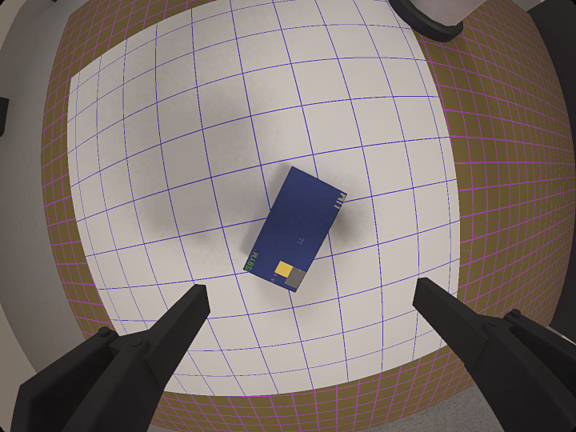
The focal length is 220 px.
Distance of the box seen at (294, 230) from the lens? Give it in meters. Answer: 0.139 meters
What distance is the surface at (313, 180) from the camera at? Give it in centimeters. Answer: 13.5 centimeters
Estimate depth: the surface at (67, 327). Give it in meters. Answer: 0.960 meters
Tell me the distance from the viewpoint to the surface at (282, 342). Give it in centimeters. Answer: 18.1 centimeters
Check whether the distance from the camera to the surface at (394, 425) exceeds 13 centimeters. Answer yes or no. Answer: yes
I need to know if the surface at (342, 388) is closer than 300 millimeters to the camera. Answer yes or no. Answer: yes
